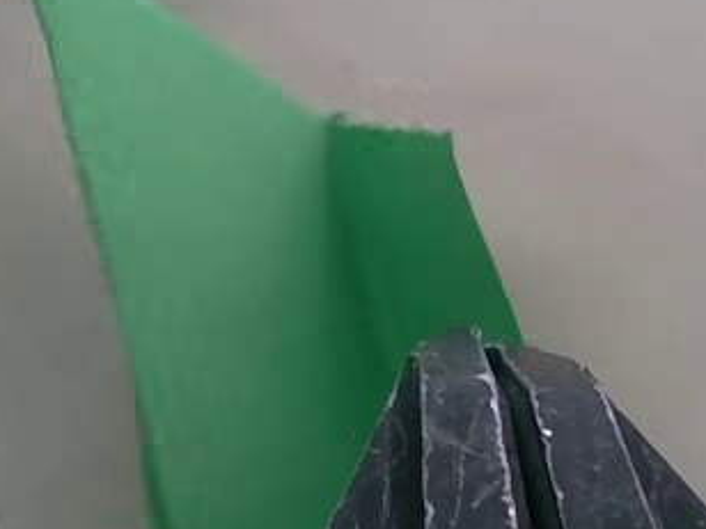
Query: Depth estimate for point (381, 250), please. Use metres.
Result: 0.147 metres
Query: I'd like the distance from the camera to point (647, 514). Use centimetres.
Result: 6.4 centimetres
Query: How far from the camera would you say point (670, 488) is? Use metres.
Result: 0.067 metres
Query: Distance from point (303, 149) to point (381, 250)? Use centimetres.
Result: 2.4 centimetres
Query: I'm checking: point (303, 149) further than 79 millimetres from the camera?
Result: Yes
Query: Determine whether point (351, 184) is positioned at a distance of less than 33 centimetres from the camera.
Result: Yes
